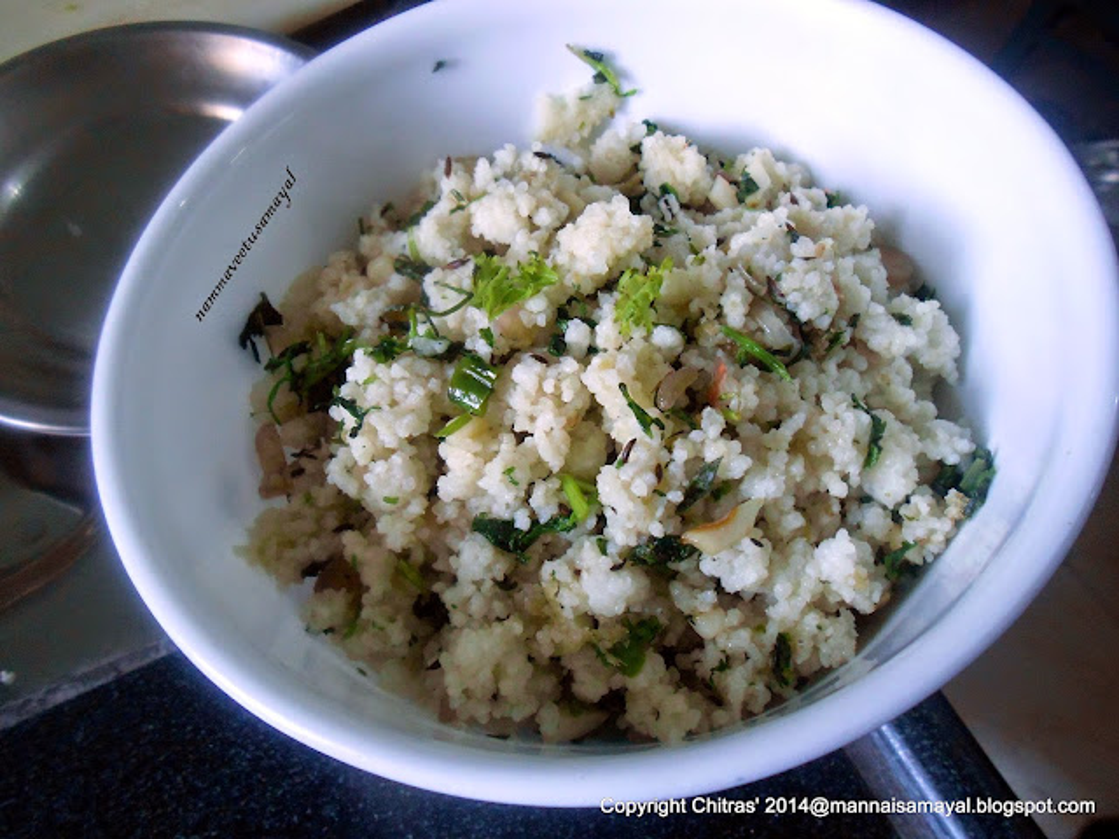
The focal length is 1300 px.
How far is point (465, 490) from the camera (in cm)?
22.1
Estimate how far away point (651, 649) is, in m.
0.218
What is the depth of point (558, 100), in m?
0.265
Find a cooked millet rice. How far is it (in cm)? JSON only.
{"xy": [586, 430], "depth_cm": 22.2}
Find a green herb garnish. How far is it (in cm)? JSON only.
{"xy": [518, 537], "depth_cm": 22.0}
